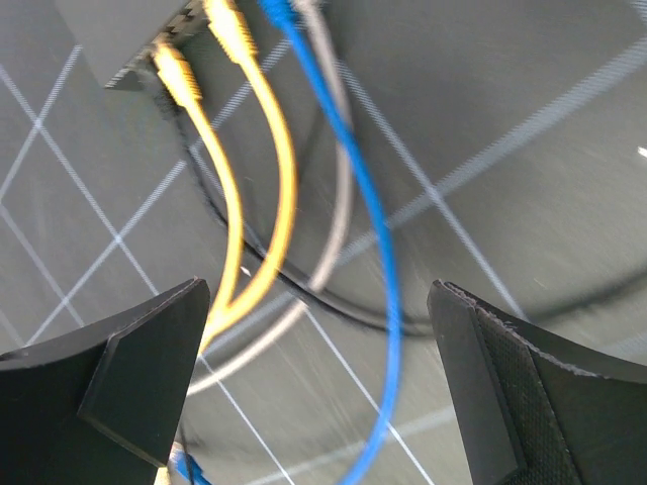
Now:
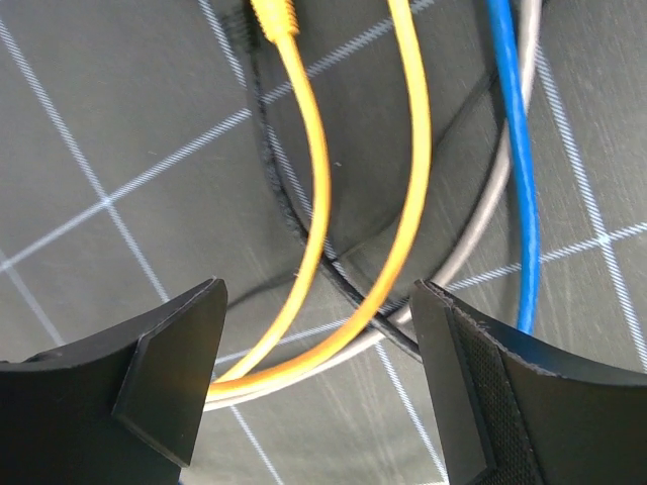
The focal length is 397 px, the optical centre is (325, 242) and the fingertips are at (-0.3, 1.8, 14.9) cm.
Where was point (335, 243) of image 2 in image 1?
[257, 235]
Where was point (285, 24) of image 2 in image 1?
[190, 94]
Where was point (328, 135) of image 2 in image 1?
[231, 164]
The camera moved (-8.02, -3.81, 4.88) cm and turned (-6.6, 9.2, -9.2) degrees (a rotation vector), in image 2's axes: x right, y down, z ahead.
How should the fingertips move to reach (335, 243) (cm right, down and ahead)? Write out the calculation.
Same point in image 1: (257, 235)
Lens distortion: small
Corrected for the turn = (257, 235) rotated by (6.6, -9.2, 9.2) degrees = (194, 171)
Disparity in x = 194 − 335 = -141 px
Pixels from centre = 194 − 325 = -131 px
Depth = (focal length × move right − pixels from centre × move ahead) / disparity = (397 × (-8.02) − (-131) × 4.88) / (-141) = (-3183.94 − (-639.28)) / (-141) = -2544.66 / (-141) = 18.0 cm
Right of the camera = (x − centre x) × depth / focal length = (335 − 325) × 18.0 / 397 = 0.5 cm
Down from the camera = (y − centre y) × depth / focal length = (243 − 242) × 18.0 / 397 = 0.0 cm
From the fingertips = (right, down, depth) − fingertips = (0.5, 0.0, 18.0) − (-0.3, 1.8, 14.9) = (0.8, -1.8, 3.1) cm
Between the fingers? no
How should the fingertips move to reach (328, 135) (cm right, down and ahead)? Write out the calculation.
Same point in image 1: (231, 164)
Lens distortion: small
Corrected for the turn = (231, 164) rotated by (6.6, -9.2, 9.2) degrees = (175, 89)
Disparity in x = 175 − 328 = -153 px
Pixels from centre = 175 − 325 = -150 px
Depth = (focal length × move right − pixels from centre × move ahead) / disparity = (397 × (-8.02) − (-150) × 4.88) / (-153) = (-3183.94 − (-732)) / (-153) = -2451.94 / (-153) = 16.0 cm
Right of the camera = (x − centre x) × depth / focal length = (328 − 325) × 16.0 / 397 = 0.1 cm
Down from the camera = (y − centre y) × depth / focal length = (135 − 242) × 16.0 / 397 = -4.3 cm
From the fingertips = (right, down, depth) − fingertips = (0.1, -4.3, 16.0) − (-0.3, 1.8, 14.9) = (0.4, -6.1, 1.1) cm
Between the fingers? no
